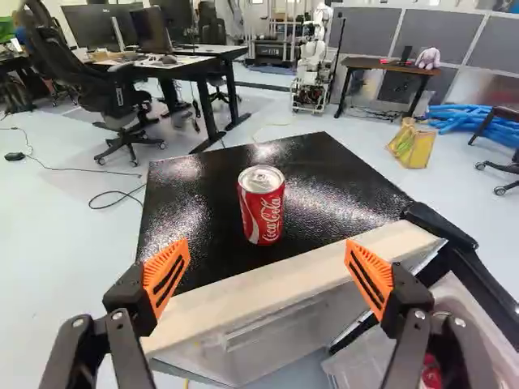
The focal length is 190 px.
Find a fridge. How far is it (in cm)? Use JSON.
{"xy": [216, 179], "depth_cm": 39.8}
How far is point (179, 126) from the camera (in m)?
2.56
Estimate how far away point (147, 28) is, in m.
1.63
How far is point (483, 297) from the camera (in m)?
0.24
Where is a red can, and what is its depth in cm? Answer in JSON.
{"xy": [261, 206], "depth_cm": 23.0}
